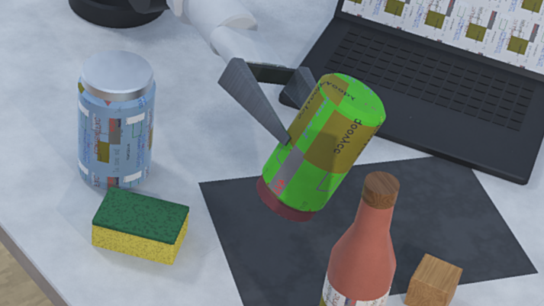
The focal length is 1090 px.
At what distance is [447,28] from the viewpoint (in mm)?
1492

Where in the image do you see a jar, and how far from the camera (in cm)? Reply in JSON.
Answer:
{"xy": [320, 146], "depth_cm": 103.9}

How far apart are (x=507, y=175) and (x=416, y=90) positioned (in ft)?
0.587

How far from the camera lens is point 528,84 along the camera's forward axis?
1.458m

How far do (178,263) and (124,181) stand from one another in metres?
0.124

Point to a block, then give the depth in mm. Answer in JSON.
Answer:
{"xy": [432, 286], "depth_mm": 1108}

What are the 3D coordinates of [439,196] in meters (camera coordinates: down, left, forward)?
(0.051, -0.196, 1.280)

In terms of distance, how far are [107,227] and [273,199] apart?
181 mm

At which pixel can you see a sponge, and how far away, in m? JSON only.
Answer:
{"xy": [140, 226], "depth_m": 1.130}

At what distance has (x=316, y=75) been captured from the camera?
4.652 feet

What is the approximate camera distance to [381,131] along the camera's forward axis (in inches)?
52.95

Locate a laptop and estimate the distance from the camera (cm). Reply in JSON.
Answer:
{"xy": [458, 59], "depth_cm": 148.5}

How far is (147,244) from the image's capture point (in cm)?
113.0

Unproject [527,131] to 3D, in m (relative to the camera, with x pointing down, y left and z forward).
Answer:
(-0.027, -0.322, 1.378)

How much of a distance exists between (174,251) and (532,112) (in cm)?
54.1

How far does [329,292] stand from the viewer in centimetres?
99.5

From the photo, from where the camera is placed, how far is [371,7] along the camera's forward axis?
1516mm

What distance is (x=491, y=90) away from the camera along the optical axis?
1437 millimetres
